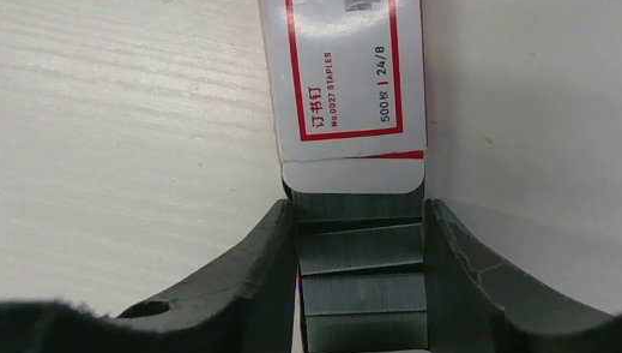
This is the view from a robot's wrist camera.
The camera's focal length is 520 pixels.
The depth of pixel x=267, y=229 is 12 centimeters.
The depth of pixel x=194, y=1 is 14 centimeters.
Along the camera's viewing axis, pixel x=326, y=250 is 15 centimeters out.
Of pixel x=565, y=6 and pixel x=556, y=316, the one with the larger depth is pixel x=565, y=6.
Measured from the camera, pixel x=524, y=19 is 13 centimeters away.
